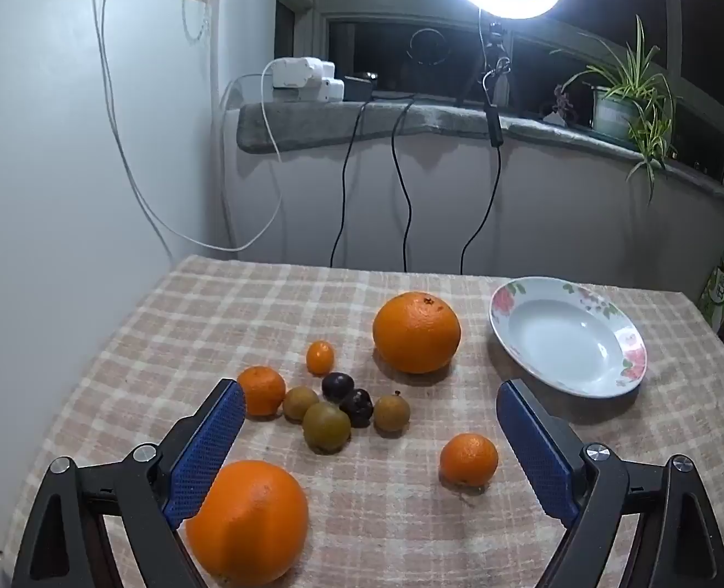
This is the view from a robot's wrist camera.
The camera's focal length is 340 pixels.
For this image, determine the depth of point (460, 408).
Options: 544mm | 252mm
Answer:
252mm
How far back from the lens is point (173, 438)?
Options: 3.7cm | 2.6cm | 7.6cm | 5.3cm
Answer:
7.6cm
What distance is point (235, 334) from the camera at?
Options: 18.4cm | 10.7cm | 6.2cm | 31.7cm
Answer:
31.7cm
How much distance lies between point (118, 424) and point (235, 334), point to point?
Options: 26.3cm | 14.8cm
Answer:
14.8cm
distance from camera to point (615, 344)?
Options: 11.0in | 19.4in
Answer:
11.0in
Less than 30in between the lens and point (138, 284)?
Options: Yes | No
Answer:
Yes
